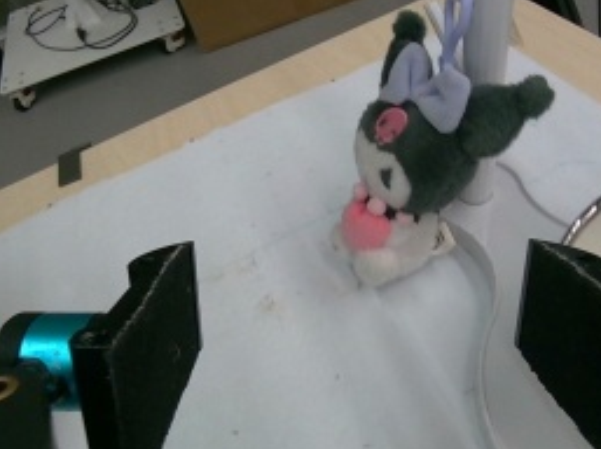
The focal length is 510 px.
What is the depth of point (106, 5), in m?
1.87
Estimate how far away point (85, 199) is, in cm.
39.3
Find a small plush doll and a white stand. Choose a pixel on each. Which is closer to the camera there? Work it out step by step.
Small plush doll: pixel (438, 122), depth ≈ 22.1 cm
White stand: pixel (45, 54), depth ≈ 176.8 cm
Compare the depths: 22.1 < 176.8
Answer: small plush doll
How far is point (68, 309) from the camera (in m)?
0.33
